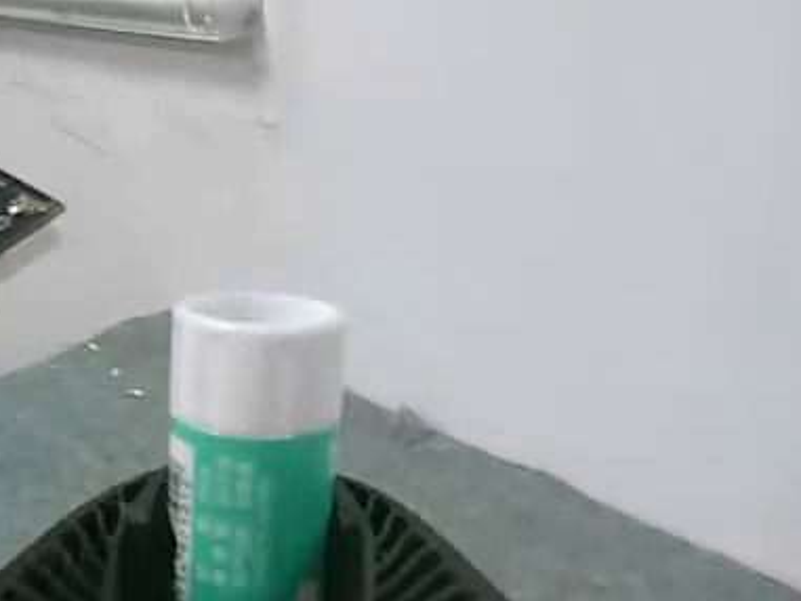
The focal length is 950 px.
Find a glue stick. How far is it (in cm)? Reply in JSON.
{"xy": [255, 362], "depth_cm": 11.2}
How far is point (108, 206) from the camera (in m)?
0.900
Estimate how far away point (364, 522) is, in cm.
11.5
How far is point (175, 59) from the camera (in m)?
0.756
